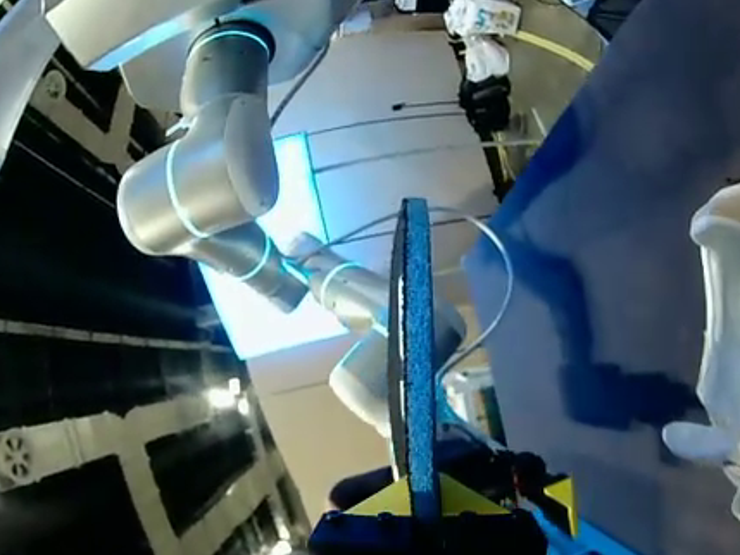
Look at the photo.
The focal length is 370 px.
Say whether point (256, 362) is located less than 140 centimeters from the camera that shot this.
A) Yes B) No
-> B)
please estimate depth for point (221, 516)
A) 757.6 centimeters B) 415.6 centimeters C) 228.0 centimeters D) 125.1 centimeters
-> B)
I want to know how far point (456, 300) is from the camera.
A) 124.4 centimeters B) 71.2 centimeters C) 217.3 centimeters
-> C)
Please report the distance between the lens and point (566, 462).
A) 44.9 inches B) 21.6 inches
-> B)
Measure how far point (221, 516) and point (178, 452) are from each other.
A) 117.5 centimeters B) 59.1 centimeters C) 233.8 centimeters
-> A)
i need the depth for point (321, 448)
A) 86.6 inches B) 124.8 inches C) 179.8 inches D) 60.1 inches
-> A)
